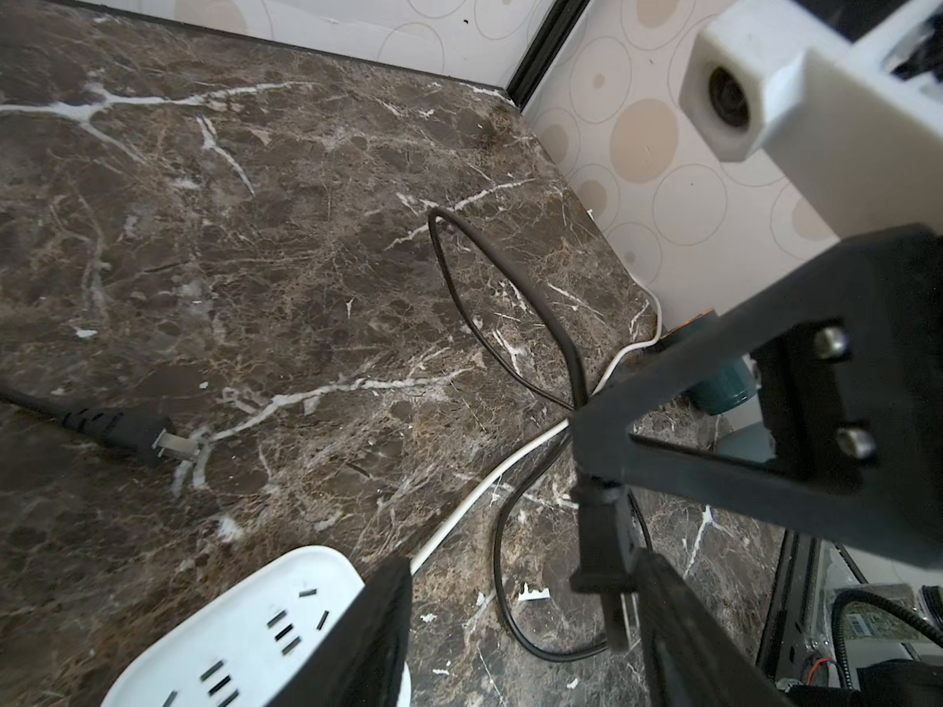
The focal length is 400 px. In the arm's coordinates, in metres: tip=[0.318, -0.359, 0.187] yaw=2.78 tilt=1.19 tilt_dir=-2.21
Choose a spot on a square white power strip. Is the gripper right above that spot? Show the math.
Square white power strip: pixel (236, 600)
Going straight down, the gripper lands at: (340, 625)
Offset right in the picture ≈ -0.052 m
Offset up in the picture ≈ 0.005 m
Picture right, in the arm's axes = (cos(yaw), sin(yaw)) = (cos(2.78), sin(2.78)) = (-0.935, 0.354)
Picture up, in the arm's axes = (-sin(yaw), cos(yaw)) = (-0.354, -0.935)
Move = offset right × picture right + offset up × picture up = -0.052 × (-0.935, 0.354) + 0.005 × (-0.354, -0.935) = (0.047, -0.023) m
New position = tip + move = (0.318, -0.359) + (0.047, -0.023) = (0.365, -0.382) m
Length of the move = √(0.047² + (-0.023)²) = 0.052 m
Lined up (within 0.02 m)? 0.052 ≥ 0.02, so no
